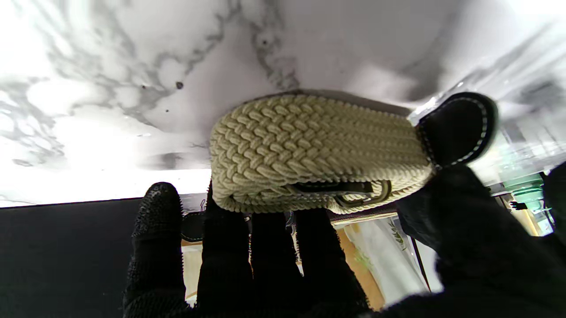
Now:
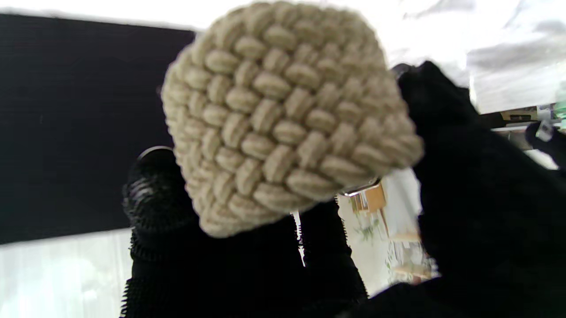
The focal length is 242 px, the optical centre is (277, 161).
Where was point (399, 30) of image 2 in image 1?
hidden
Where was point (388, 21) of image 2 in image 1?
hidden
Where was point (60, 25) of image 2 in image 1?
[40, 217]
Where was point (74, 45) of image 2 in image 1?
[52, 236]
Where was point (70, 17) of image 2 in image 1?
[52, 206]
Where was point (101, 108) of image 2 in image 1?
[72, 302]
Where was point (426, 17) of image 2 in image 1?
hidden
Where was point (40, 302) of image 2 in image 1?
out of view
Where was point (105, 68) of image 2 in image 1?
[82, 254]
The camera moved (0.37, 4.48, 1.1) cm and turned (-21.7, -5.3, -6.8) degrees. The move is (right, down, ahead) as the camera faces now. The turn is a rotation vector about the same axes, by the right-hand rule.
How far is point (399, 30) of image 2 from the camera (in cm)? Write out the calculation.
Match in image 1: hidden, so can't triangulate
Depth ≈ 20.1 cm
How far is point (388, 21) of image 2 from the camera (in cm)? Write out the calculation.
Match in image 1: hidden, so can't triangulate
Depth ≈ 18.7 cm
